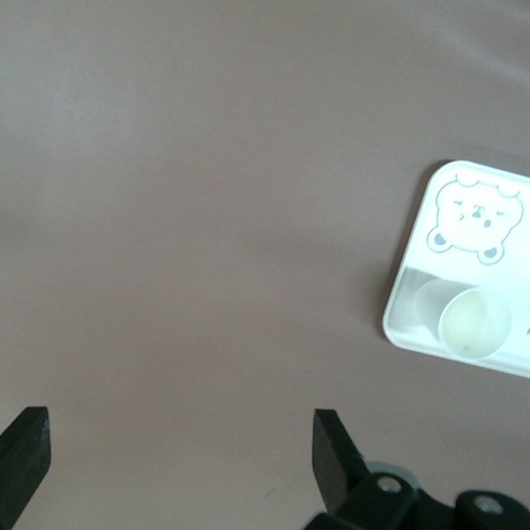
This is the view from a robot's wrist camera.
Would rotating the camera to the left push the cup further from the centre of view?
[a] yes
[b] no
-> [a]
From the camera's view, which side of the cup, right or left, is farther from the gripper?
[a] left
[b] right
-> [b]
